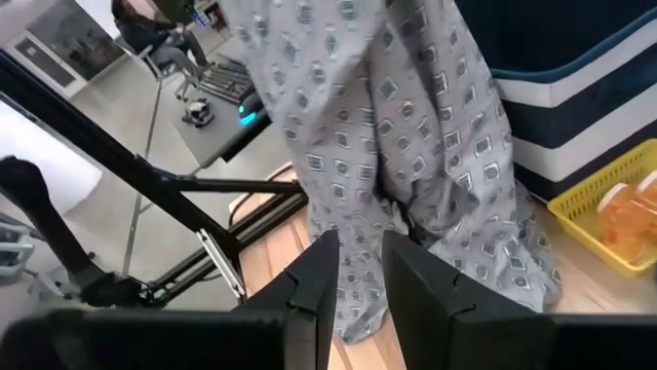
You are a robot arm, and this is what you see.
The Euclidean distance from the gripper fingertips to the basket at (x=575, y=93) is 30.9 cm.
